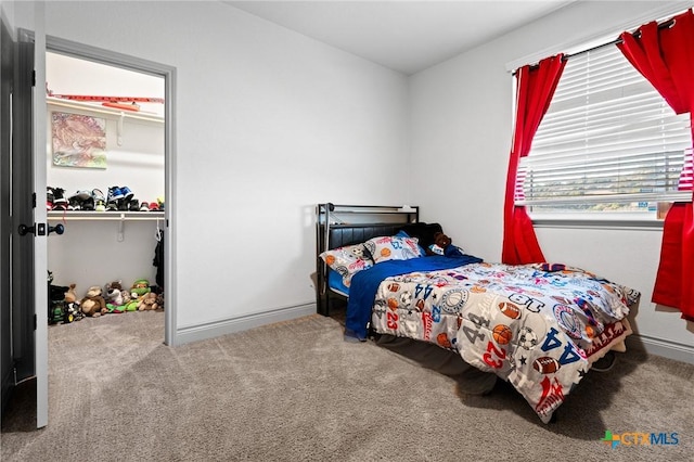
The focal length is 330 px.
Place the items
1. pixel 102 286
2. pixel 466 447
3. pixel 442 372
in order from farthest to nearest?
pixel 102 286, pixel 442 372, pixel 466 447

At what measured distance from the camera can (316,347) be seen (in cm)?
248

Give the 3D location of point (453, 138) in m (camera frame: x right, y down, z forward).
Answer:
(1.18, -1.02, 3.69)

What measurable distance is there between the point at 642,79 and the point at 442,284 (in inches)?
84.8

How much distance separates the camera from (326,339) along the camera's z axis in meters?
2.63

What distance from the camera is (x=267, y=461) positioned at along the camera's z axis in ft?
4.35

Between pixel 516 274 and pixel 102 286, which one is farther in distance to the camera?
pixel 102 286

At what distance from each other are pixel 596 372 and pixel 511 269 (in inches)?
35.8

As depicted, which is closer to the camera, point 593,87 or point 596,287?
point 596,287

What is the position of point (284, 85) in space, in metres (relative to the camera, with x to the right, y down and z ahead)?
(-0.58, -1.36, 3.11)

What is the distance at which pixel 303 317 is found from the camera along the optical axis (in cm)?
326

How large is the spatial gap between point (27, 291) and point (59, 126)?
229 centimetres

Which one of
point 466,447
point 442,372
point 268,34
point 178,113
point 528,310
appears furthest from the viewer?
point 268,34

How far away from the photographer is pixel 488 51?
11.0ft

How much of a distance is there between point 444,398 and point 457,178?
98.3 inches

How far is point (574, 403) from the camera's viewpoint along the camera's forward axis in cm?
172

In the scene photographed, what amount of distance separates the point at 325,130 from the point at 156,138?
6.89ft

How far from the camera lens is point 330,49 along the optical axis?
3.45 m

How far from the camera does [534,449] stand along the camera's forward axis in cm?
139

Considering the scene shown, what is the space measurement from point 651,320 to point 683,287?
352 mm

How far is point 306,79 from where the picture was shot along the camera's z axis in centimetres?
326

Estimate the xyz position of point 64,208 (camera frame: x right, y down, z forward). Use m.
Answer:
(-2.65, -0.21, 3.13)

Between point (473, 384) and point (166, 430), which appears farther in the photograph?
point (473, 384)
